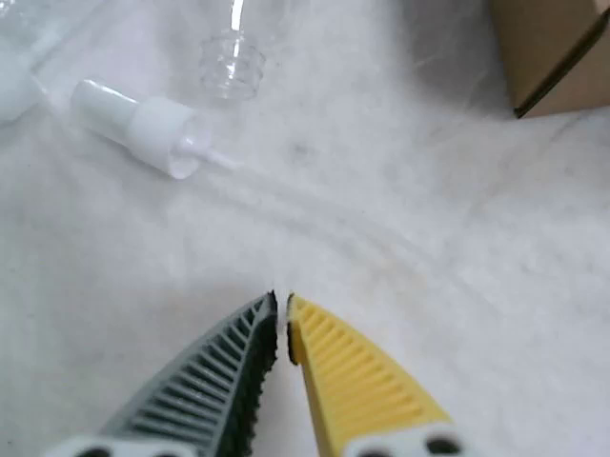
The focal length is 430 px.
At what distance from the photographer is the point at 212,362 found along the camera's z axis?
0.323 feet

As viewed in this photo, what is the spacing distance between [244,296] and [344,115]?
0.076m

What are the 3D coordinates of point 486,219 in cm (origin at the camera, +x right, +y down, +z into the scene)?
(6.4, -0.4, 15.2)

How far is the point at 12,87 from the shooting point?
0.523 ft

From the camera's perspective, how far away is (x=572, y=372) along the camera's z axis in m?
0.140

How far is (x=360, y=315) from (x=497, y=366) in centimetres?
4.7

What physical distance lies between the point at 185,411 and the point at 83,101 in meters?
0.122

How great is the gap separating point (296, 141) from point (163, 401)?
10.3 centimetres

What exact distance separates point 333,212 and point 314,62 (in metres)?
0.059

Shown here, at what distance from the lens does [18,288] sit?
0.155m

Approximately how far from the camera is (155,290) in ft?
0.498

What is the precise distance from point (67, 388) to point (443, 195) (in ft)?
0.482

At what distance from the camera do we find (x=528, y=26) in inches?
5.42

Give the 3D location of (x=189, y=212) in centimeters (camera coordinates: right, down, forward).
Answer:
(-4.2, -0.6, 15.6)

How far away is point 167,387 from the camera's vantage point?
0.296 feet

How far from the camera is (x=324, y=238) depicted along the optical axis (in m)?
0.153

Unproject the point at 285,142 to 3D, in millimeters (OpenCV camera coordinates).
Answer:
(-7, -33, 160)

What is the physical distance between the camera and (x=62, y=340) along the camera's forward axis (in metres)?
0.151
